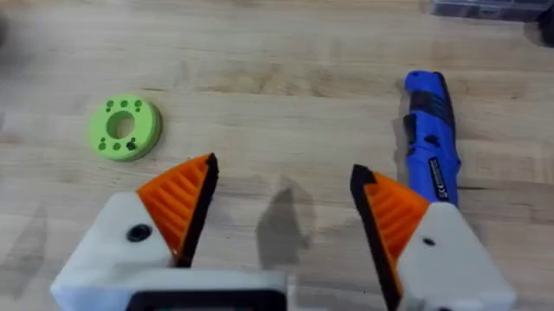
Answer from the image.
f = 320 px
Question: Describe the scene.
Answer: A gripper with white and orange fingers is held open above a light wooden surface. A green ring-shaped part lies on the left, and a blue and black handheld tool lies on the right. Part of a dark, partly clear container shows at the top right.

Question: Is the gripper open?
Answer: Yes, it's open.

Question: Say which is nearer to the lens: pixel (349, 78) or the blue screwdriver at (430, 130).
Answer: the blue screwdriver at (430, 130)

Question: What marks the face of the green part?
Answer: It has several small round holes arranged around a larger central hole.

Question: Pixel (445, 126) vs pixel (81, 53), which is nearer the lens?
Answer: pixel (445, 126)

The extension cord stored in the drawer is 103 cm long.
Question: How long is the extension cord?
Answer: The extension cord is 103 cm long.

